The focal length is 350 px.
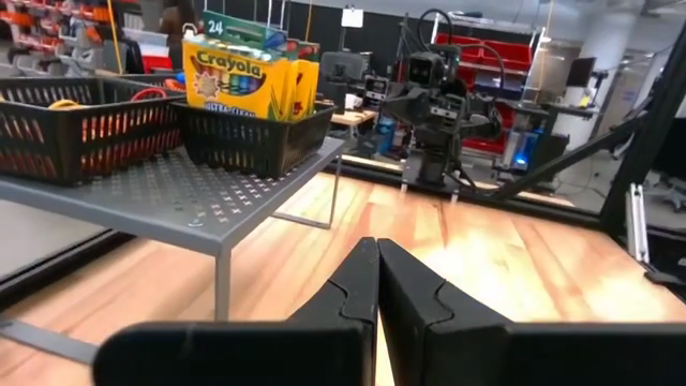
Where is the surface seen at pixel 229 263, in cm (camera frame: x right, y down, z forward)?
(-7.2, 4.1, 21.5)

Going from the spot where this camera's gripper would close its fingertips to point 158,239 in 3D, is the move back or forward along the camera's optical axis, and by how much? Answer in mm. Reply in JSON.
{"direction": "forward", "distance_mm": 94}

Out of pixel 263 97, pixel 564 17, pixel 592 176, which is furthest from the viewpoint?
pixel 564 17

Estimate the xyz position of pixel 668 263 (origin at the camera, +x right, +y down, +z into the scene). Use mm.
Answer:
(625, 130, 666)

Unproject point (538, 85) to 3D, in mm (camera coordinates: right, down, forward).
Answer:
(2185, -1259, 3903)

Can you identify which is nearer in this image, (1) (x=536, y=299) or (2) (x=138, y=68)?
(1) (x=536, y=299)

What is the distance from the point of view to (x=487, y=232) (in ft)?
2.00

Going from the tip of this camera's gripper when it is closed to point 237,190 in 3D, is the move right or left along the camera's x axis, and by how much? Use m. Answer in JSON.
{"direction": "left", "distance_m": 0.094}

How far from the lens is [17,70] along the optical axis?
2.54 m

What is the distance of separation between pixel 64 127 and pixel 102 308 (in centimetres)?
19.3

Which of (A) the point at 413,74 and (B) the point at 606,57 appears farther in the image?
(B) the point at 606,57

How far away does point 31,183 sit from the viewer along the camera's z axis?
0.22 m

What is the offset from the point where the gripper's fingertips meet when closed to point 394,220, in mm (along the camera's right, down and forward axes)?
(74, 22, 486)

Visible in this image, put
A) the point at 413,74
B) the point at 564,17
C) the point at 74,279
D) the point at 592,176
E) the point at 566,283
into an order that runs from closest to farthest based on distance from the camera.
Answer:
the point at 74,279 → the point at 566,283 → the point at 413,74 → the point at 592,176 → the point at 564,17

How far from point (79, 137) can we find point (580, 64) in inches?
174.42

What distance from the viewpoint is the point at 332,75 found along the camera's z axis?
2.52 metres

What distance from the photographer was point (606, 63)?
3.81m

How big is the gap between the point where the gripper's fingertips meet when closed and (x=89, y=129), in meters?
0.21

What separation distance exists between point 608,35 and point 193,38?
488.1 cm

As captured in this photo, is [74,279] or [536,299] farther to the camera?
[536,299]

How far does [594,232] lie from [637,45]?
4.39 m

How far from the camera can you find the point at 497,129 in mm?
848

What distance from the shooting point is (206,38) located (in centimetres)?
27.5

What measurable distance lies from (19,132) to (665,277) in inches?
30.50

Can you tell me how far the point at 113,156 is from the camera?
24.9 cm

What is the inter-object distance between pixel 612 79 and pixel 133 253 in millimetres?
4781

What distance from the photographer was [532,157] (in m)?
3.70
